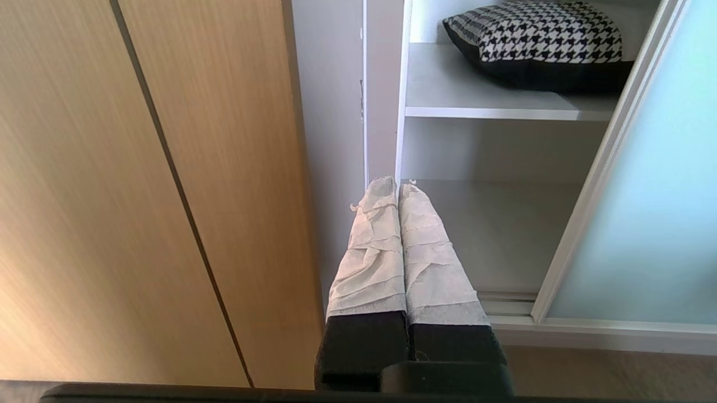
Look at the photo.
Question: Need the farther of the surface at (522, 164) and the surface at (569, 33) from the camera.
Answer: The surface at (522, 164)

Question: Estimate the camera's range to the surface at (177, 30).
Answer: 319 millimetres

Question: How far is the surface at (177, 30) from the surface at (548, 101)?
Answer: 586 millimetres

